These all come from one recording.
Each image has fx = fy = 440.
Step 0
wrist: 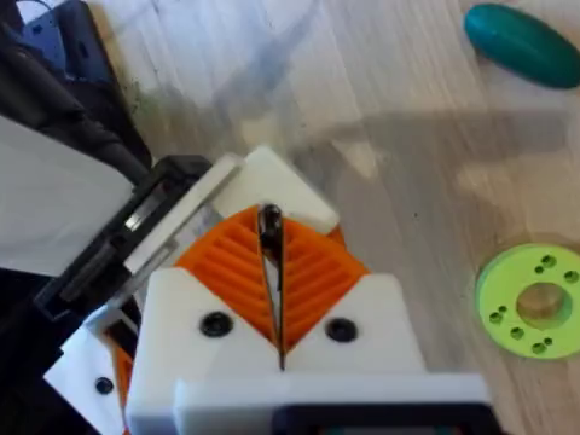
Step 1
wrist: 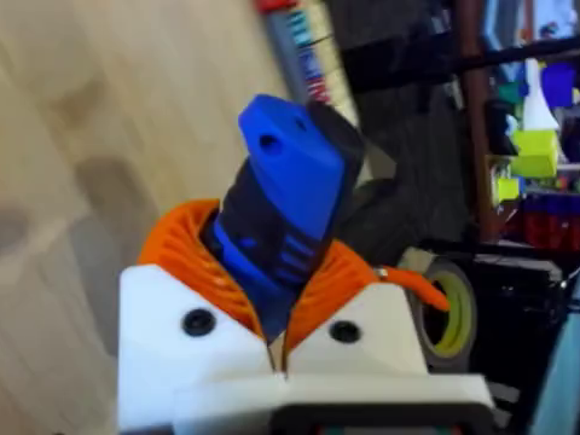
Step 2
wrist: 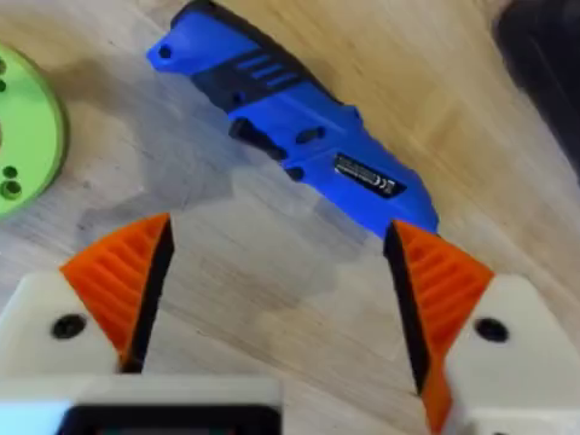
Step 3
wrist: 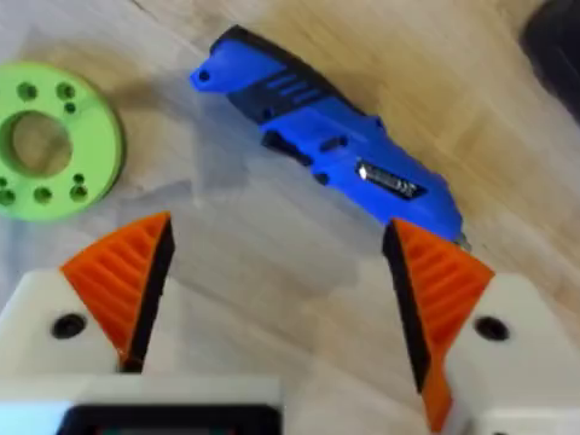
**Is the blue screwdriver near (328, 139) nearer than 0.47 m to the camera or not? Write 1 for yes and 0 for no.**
1

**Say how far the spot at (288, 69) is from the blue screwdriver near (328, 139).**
Roughly 0.046 m.

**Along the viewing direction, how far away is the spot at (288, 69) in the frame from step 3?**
Roughly 0.250 m.

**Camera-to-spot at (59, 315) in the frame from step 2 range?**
Close to 0.118 m.

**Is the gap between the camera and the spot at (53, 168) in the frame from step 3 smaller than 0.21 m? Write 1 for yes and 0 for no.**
0

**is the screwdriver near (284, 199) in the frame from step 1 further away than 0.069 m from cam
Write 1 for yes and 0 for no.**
1

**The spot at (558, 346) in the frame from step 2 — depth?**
About 0.116 m.

